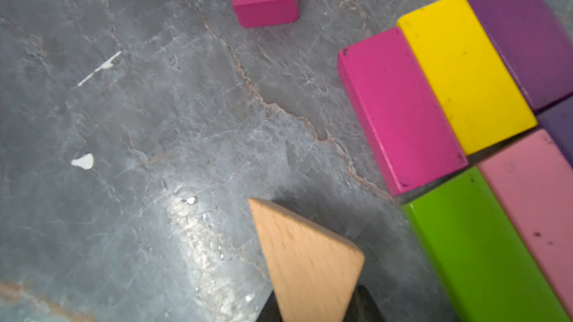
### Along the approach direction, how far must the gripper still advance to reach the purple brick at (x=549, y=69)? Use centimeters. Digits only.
4.1

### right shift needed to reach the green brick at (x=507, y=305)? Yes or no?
yes

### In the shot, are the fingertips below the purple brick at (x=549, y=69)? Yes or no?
yes

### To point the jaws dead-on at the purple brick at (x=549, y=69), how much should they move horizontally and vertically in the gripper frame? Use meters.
right: 0.090, up: 0.072

